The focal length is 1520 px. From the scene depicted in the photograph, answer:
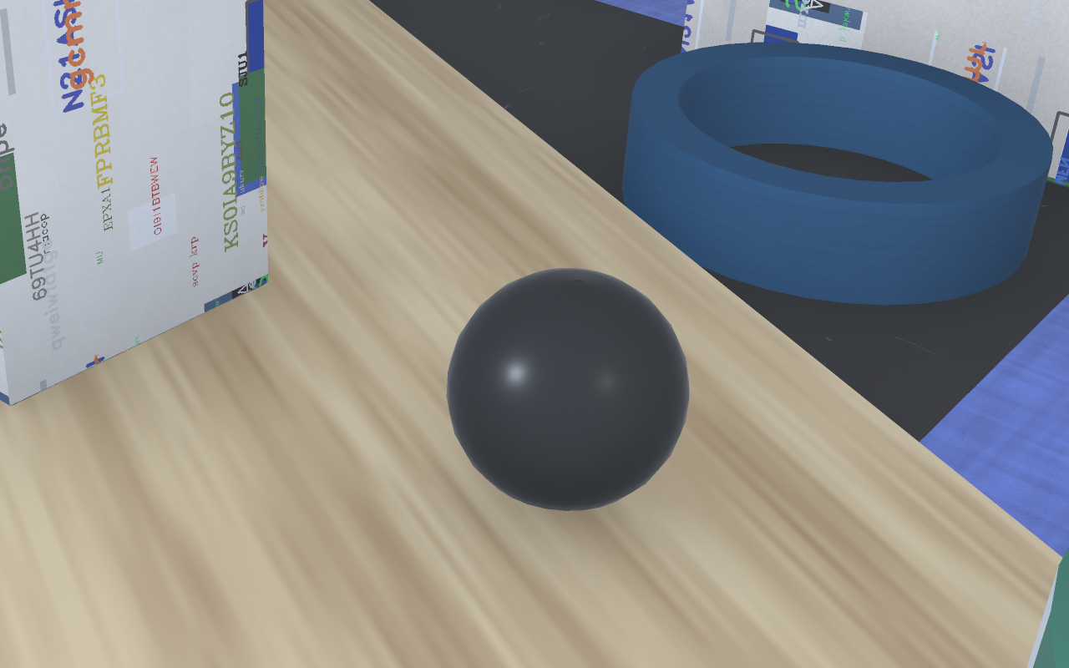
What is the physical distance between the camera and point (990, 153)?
14.24 inches

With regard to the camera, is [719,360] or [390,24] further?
[390,24]

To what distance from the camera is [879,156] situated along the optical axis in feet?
1.298

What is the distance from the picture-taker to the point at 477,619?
214 millimetres

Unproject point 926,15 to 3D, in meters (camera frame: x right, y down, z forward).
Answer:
(0.101, -0.082, 0.391)

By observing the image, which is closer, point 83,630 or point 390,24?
point 83,630

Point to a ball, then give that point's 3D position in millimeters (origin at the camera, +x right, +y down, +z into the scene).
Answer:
(568, 389), at (5, 8, 214)

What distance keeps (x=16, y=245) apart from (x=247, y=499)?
0.055 meters

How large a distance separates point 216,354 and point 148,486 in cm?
4.0

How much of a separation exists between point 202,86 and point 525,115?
0.509ft

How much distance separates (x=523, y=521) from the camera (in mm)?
234

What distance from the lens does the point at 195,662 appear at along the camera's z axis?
20.2 centimetres

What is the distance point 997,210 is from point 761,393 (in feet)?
0.285

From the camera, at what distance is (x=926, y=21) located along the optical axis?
391 mm

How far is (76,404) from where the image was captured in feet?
0.829

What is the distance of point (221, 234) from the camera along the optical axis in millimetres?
277

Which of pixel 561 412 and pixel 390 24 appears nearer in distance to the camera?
pixel 561 412

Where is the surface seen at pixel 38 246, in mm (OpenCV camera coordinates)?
(-79, -14, 243)
